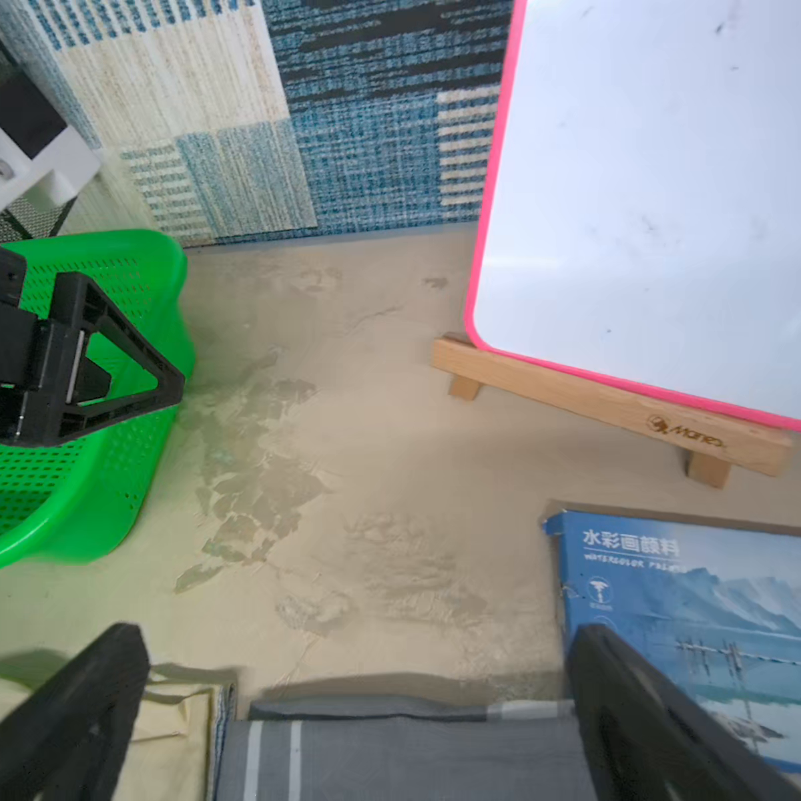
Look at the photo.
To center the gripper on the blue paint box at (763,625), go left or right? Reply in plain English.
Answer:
In this image, the blue paint box at (763,625) sits on the gripper's right.
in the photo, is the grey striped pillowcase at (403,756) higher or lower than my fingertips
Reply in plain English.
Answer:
In the photo, the grey striped pillowcase at (403,756) appears lower than the fingertips.
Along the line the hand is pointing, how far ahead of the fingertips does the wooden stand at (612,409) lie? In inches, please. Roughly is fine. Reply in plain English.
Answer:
The along-axis distance from the fingertips to the wooden stand at (612,409) works out to 7 in.
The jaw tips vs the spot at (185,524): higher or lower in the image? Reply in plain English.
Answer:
In the image, the jaw tips appear lower than the spot at (185,524).
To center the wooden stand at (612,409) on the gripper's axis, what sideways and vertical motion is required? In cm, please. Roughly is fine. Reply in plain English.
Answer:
The sideways and vertical offset from the gripper's axis to the wooden stand at (612,409) is 15 cm to the right and 3 cm down.
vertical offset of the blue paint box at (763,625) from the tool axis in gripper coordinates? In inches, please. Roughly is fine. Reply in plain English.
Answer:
The up/down move of the end effector in its own frame that lines it up with the blue paint box at (763,625) is 4 in down.
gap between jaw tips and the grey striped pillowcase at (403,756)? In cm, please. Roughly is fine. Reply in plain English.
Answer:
From the fingertips, the distance to the grey striped pillowcase at (403,756) comes to 17 cm.
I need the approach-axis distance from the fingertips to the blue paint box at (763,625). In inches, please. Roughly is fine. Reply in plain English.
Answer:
The approach-axis offset between the TCP and the blue paint box at (763,625) is 3 in.
